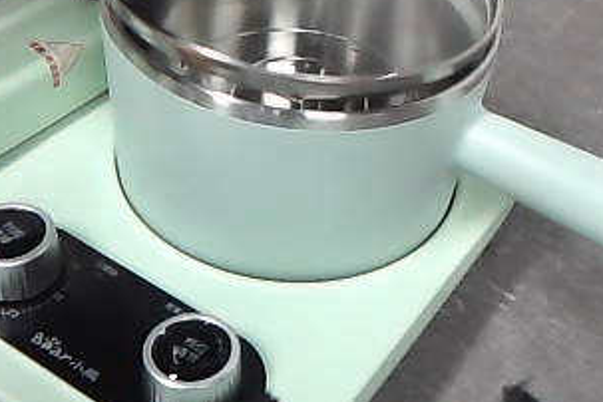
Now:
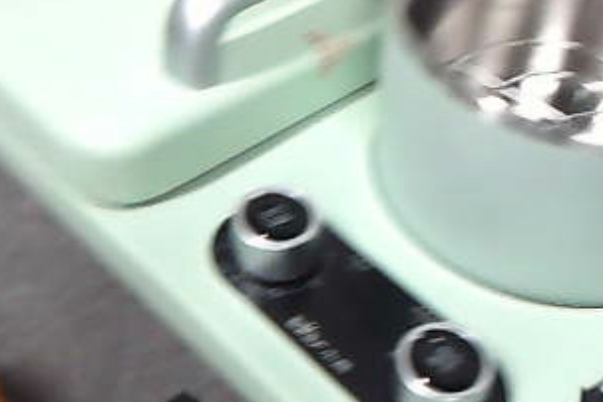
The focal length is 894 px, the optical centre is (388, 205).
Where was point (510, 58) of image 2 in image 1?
[243, 48]
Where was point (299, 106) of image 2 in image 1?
[30, 119]
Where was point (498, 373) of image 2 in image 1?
[250, 354]
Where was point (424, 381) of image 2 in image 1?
[176, 374]
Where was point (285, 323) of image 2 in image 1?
[27, 341]
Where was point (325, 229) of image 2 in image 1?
[62, 239]
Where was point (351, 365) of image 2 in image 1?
[97, 372]
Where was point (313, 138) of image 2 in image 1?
[50, 150]
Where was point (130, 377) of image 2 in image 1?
out of view
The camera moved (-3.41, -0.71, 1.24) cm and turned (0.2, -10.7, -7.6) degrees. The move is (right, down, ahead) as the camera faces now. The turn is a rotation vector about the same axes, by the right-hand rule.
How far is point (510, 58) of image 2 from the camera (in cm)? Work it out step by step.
Match in image 1: (243, 48)
Lens distortion: small
Without the rotation = (243, 48) rotated by (-0.2, 10.7, 7.6) degrees = (432, 46)
Shift in x = 432 − 510 = -78 px
Pixels from centre = 432 − 388 = 44 px
Depth = (focal length × move right − pixels from centre × move ahead) ÷ shift = (894 × (-3.41) − 44 × 1.24) ÷ (-78) = (-3048.54 − 54.56) ÷ (-78) = -3103.1 ÷ (-78) = 39.8 cm
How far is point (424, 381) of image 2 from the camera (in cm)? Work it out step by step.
Match in image 1: (176, 374)
Lens distortion: small
Without the rotation = (176, 374) rotated by (-0.2, 10.7, 7.6) degrees = (326, 355)
Shift in x = 326 − 424 = -98 px
Pixels from centre = 326 − 388 = -62 px
Depth = (focal length × move right − pixels from centre × move ahead) ÷ shift = (894 × (-3.41) − (-62) × 1.24) ÷ (-98) = (-3048.54 − (-76.88)) ÷ (-98) = -2971.66 ÷ (-98) = 30.3 cm
